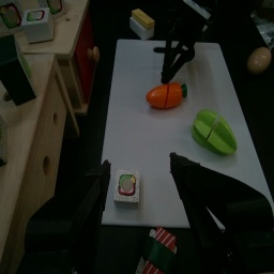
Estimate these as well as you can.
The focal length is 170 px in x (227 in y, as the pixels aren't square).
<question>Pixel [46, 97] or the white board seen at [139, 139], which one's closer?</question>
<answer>Pixel [46, 97]</answer>
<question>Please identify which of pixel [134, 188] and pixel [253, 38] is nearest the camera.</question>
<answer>Pixel [134, 188]</answer>
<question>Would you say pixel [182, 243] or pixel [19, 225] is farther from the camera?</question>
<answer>Pixel [182, 243]</answer>
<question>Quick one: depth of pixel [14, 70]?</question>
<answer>Approx. 14.5 cm</answer>
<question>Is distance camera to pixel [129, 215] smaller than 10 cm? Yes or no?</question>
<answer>No</answer>
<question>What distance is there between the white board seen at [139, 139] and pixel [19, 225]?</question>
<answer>Approx. 19.0 cm</answer>
